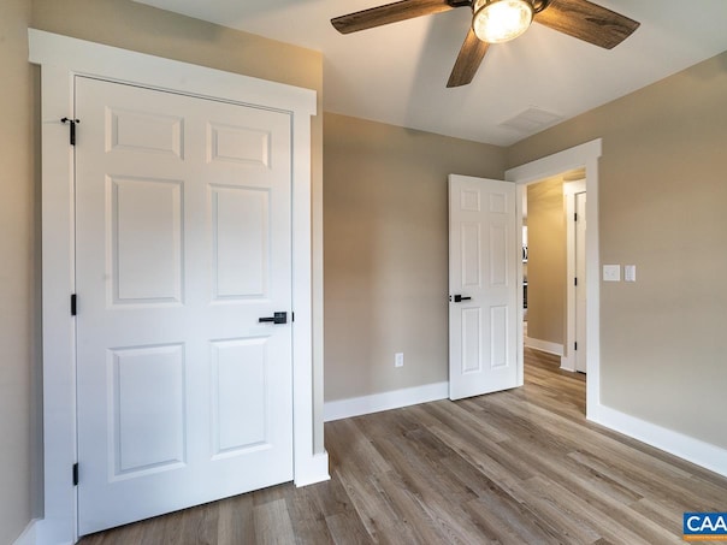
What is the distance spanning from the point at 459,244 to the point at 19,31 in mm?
2919

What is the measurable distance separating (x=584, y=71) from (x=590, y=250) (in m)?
1.31

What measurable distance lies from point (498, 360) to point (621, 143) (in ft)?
6.84

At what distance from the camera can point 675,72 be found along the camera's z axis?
2011mm

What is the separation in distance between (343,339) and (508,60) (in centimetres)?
227

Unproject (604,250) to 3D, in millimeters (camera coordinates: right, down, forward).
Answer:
(1898, -171, 2412)

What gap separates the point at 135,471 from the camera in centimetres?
147

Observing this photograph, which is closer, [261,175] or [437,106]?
[261,175]

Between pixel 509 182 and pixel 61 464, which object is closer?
pixel 61 464

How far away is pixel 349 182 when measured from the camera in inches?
102

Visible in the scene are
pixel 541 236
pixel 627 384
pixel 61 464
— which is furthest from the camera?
pixel 541 236

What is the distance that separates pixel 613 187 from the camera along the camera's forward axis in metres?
2.36

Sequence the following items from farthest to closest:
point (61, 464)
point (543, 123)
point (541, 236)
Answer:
point (541, 236) > point (543, 123) > point (61, 464)

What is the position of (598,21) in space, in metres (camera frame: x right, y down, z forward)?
(0.91, -0.97, 1.18)

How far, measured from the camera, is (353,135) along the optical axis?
2594 mm

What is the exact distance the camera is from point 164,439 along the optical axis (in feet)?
4.94

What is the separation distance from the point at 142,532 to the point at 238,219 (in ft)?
5.05

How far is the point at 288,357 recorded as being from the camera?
1721 mm

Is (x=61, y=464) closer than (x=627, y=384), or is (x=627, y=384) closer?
(x=61, y=464)

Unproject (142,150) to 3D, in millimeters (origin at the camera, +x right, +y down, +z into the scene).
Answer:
(-1053, -579, 1465)

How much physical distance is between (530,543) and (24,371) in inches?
90.4

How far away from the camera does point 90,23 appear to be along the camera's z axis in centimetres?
140

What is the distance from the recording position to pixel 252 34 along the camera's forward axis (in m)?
1.67
